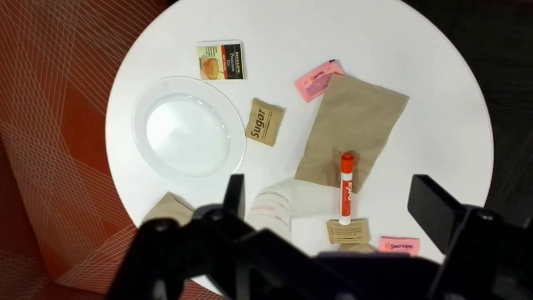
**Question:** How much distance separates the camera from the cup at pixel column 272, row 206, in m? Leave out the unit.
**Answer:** 0.446

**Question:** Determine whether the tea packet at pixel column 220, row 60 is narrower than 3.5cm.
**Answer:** no

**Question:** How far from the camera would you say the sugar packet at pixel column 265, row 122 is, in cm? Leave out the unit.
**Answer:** 44.4

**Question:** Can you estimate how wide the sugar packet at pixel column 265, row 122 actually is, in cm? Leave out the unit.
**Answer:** 4.6

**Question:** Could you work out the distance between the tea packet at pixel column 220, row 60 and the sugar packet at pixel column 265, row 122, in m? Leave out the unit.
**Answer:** 0.105

